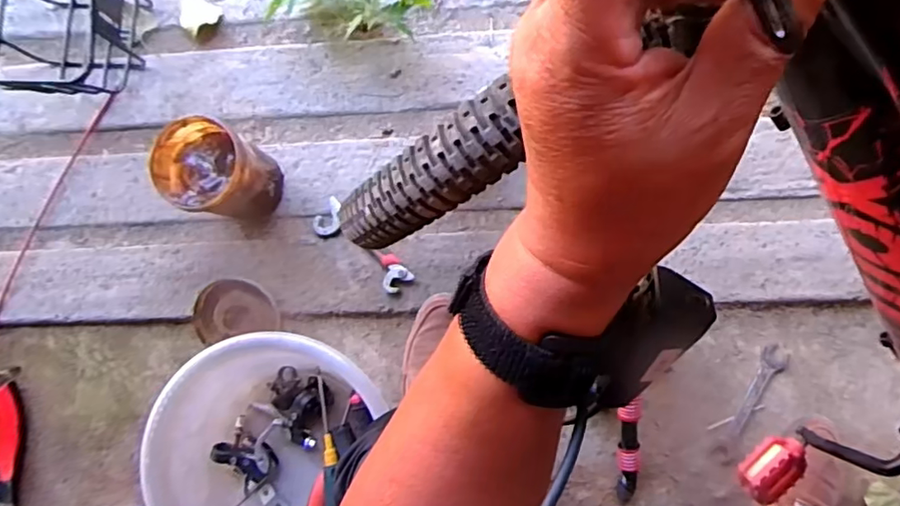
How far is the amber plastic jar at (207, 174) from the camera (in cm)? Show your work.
Endpoints: (147, 168), (281, 168)
Real size ≈ 20.3 cm
Size in the image = 281 − 147 = 134 px
Focal length ≈ 560 px
Distance from the camera = focal length × real size / size in the image = 560 × 20.3 / 134 = 84.8 cm
